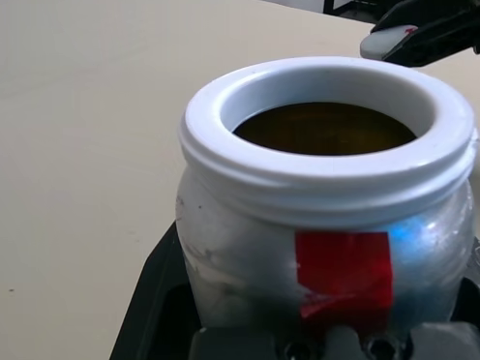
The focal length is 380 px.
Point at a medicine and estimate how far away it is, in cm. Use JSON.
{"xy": [324, 215], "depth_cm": 6.2}
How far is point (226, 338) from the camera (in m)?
0.06
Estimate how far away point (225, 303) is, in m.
0.07
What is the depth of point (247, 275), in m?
0.07
